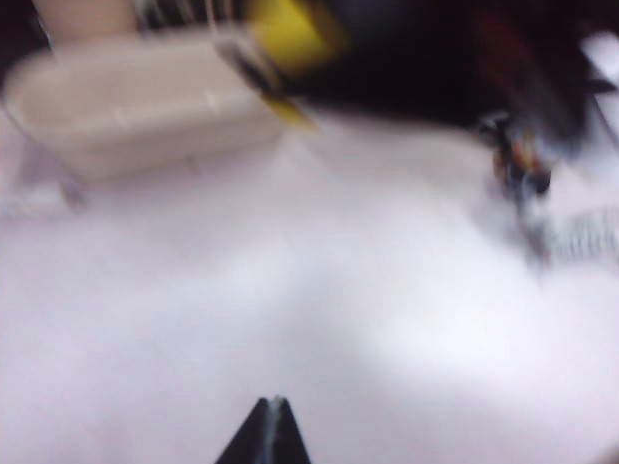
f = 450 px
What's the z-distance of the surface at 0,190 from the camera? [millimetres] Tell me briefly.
Looking through the camera, the surface at 0,190 is about 292 millimetres away.

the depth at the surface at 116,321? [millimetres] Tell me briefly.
Seen from the camera, the surface at 116,321 lies at a depth of 225 millimetres.

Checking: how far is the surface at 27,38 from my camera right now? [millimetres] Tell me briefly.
In this image, the depth of the surface at 27,38 is roughly 349 millimetres.

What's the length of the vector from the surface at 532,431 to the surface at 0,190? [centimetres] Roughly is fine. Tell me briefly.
The estimated distance from the surface at 0,190 to the surface at 532,431 is 33 centimetres.

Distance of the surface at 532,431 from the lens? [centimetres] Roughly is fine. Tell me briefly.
Relative to the camera, the surface at 532,431 sits at a depth of 19 centimetres.

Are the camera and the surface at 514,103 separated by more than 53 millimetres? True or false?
True

